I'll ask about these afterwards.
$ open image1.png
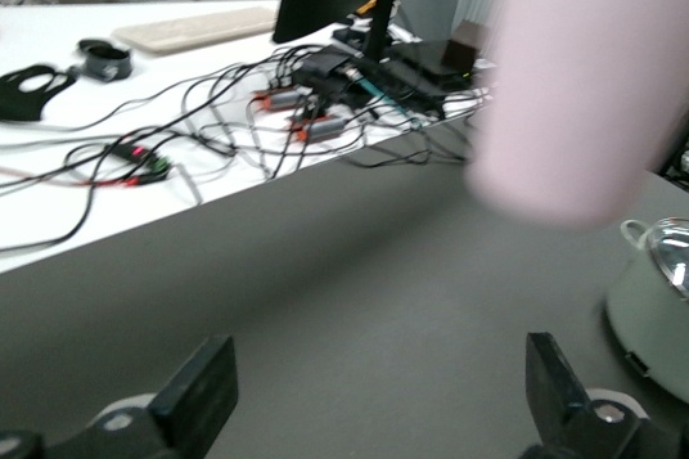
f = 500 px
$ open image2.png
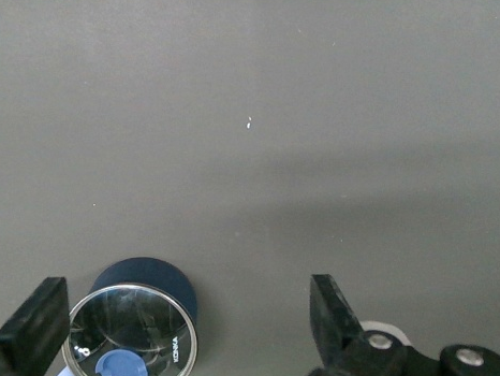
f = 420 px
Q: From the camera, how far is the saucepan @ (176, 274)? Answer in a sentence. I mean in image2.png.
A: The saucepan @ (176, 274) lies at roughly 586 mm from the camera.
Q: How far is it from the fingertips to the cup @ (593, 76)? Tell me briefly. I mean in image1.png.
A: Distance from the fingertips to the cup @ (593, 76): 135 mm.
